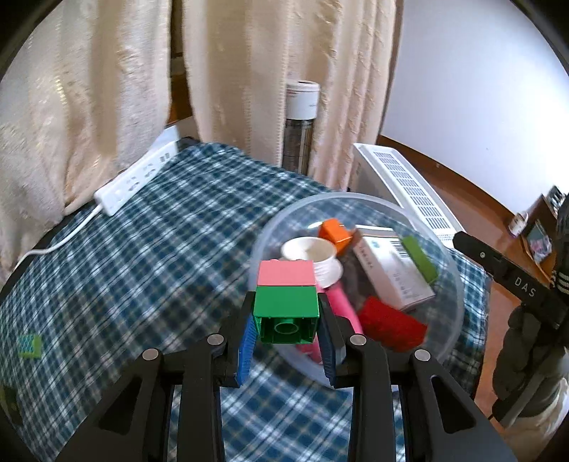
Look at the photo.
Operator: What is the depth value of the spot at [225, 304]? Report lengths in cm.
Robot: 19.9
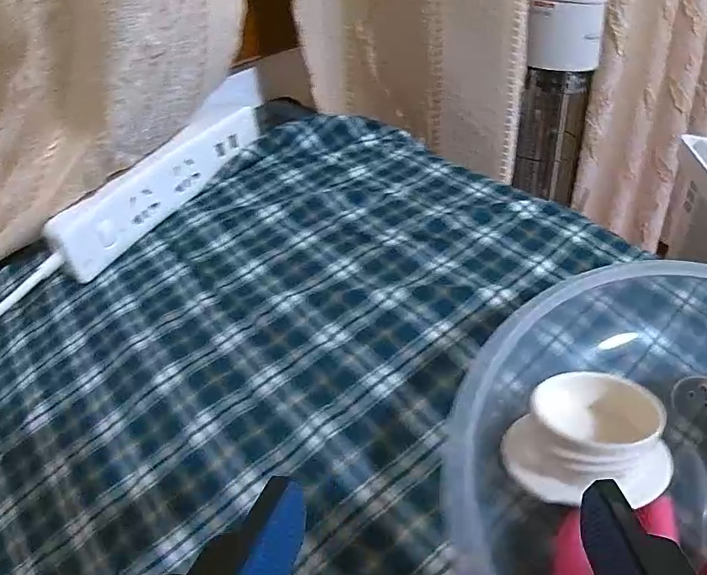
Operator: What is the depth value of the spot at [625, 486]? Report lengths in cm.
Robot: 14.7
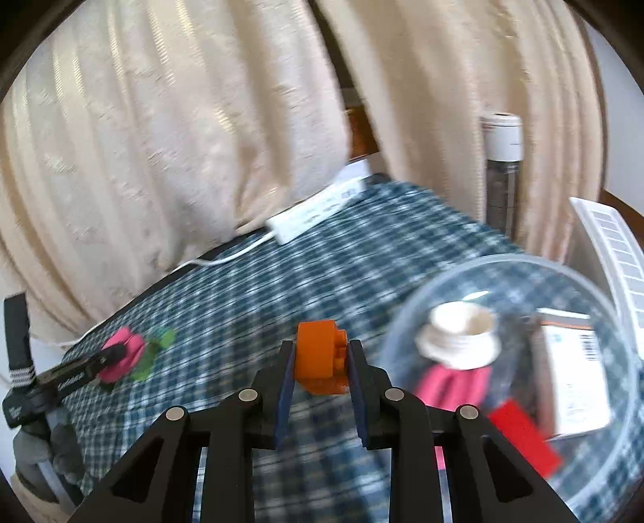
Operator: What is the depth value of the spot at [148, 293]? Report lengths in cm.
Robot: 49.7
